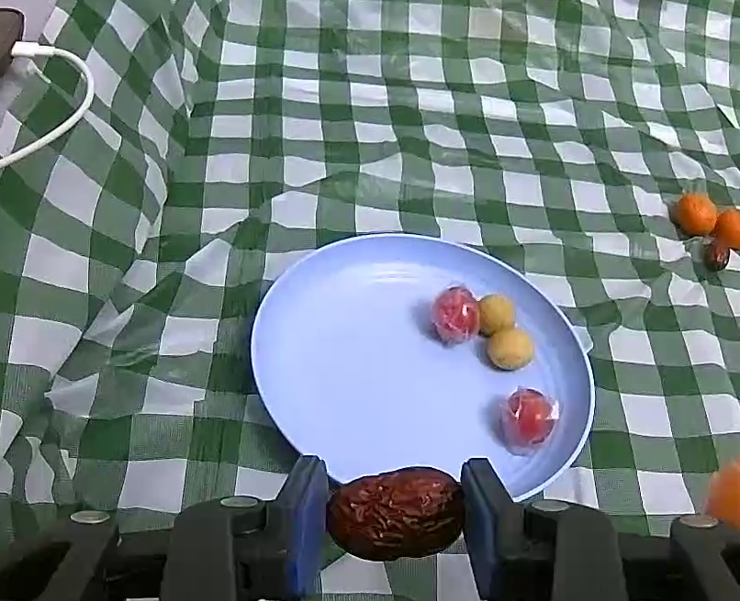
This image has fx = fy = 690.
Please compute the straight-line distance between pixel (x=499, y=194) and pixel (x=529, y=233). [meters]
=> 0.044
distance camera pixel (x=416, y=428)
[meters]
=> 0.372
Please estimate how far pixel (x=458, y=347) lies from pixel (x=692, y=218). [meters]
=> 0.266
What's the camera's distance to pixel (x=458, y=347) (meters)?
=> 0.417
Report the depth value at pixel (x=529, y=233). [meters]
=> 0.511
